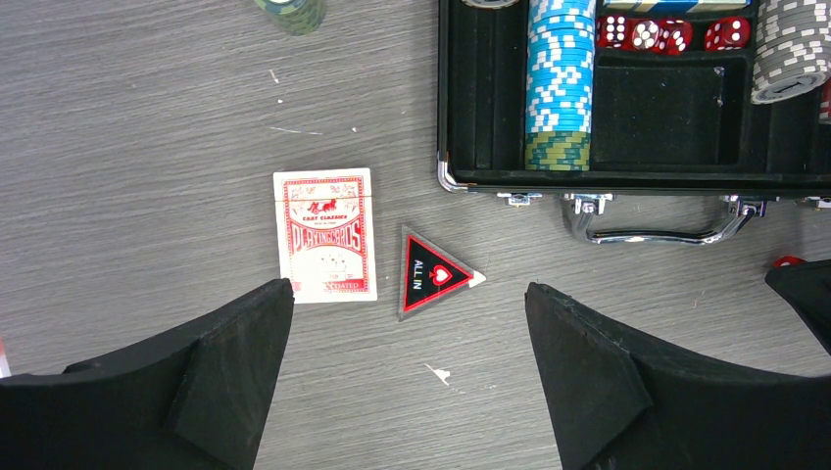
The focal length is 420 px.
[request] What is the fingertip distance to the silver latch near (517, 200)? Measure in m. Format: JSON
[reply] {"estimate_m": 0.146}
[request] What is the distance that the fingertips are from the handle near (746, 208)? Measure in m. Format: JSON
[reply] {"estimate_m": 0.251}
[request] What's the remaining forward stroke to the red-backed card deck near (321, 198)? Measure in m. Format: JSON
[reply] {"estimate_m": 0.121}
